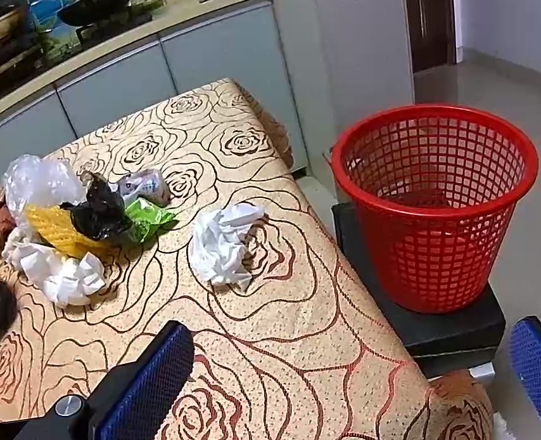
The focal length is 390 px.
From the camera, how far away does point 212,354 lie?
0.240 meters

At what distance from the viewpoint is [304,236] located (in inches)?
11.80

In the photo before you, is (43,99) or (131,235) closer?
(131,235)

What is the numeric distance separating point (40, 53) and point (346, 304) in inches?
62.53

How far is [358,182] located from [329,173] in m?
0.977

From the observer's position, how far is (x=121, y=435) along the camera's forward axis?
0.072m

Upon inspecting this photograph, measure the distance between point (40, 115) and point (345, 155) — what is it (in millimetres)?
1085

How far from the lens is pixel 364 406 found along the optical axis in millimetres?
186

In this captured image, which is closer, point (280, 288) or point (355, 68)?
point (280, 288)

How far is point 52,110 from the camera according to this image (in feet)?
3.486

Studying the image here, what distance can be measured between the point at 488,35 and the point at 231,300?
7.877ft

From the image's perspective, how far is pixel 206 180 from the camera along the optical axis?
407mm

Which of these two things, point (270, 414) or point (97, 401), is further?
point (270, 414)

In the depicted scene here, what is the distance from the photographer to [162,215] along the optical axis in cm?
36.0

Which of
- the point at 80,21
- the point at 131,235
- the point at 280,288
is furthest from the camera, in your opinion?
the point at 80,21

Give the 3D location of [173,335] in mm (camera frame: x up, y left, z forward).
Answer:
(-33, 29, 108)

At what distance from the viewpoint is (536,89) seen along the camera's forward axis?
1.673 metres

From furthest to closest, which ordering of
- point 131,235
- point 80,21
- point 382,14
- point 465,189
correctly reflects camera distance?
point 80,21 > point 382,14 > point 465,189 > point 131,235

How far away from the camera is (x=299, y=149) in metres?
1.487

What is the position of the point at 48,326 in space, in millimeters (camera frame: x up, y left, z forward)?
(-93, 206, 304)

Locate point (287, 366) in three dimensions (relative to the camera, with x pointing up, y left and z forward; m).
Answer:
(-0.086, -0.007, 0.219)

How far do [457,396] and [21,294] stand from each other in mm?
412

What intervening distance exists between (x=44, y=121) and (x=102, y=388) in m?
1.255
